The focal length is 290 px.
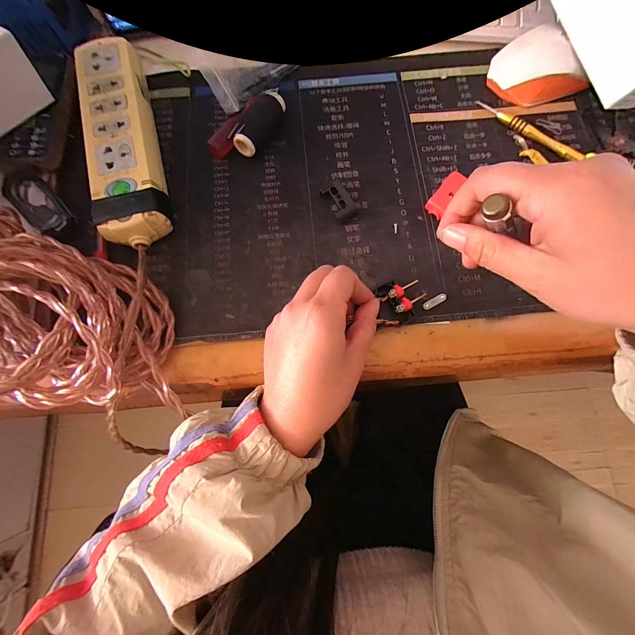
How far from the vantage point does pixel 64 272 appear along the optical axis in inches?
8.43

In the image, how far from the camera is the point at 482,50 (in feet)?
1.02

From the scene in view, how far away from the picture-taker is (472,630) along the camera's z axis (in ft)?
0.58

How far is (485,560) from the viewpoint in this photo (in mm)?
202

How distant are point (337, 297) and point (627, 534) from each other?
0.25 meters

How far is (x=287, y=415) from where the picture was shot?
0.19 meters

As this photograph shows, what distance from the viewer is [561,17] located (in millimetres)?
271

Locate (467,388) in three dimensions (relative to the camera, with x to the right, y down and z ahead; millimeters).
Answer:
(514, 242, 1001)

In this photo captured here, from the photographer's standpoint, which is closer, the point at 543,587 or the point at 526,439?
the point at 543,587

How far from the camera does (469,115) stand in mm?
301

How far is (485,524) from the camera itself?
234 millimetres

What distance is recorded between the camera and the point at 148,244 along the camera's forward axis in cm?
25.7

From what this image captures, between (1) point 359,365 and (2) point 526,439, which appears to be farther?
(2) point 526,439

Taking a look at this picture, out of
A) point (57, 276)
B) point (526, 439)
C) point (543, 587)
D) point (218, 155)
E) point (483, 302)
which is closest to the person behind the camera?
point (543, 587)

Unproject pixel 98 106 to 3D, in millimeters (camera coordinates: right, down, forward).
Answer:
(-198, -191, 265)

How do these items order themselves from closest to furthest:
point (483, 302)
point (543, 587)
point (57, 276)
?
point (543, 587)
point (57, 276)
point (483, 302)

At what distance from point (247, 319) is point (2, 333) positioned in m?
0.19

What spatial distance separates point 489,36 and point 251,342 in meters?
0.40

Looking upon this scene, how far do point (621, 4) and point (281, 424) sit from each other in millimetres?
425

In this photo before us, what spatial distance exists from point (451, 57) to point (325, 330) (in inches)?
13.64

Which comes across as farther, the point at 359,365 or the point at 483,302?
the point at 483,302

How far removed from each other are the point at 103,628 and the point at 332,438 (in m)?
0.34

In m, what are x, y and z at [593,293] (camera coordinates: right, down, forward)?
(0.130, -0.011, 0.138)
